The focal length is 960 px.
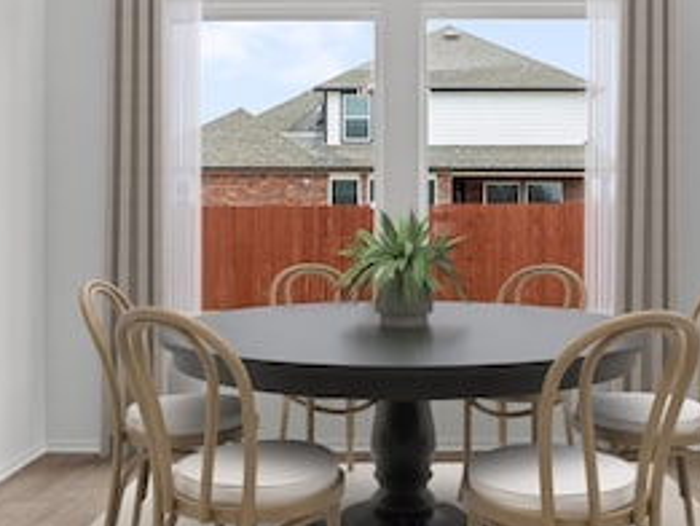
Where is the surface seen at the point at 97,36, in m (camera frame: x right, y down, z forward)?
(-1.23, -1.12, 4.79)

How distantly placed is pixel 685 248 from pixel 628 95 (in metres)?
0.82

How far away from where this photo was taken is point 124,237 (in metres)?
4.60

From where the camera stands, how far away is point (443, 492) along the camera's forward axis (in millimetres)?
3858

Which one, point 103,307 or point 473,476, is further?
point 103,307

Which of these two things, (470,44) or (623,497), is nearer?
(623,497)

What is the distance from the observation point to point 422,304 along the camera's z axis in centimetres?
301

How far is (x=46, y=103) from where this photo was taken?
4799 mm

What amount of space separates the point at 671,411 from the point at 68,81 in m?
3.63

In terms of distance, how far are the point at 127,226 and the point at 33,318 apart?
65cm

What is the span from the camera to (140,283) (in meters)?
4.59

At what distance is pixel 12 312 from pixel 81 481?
83 centimetres

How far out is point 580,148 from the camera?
477 centimetres

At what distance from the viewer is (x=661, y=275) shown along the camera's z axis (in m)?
4.44

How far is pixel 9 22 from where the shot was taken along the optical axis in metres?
4.39

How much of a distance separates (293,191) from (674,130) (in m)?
1.89

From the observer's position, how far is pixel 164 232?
464 centimetres

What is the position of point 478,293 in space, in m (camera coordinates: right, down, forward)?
(0.66, 0.16, 4.88)

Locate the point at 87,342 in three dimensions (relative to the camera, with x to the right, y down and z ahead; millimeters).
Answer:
(-1294, 390, 4860)

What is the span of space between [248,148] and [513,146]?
1346 mm

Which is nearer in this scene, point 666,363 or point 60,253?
point 666,363
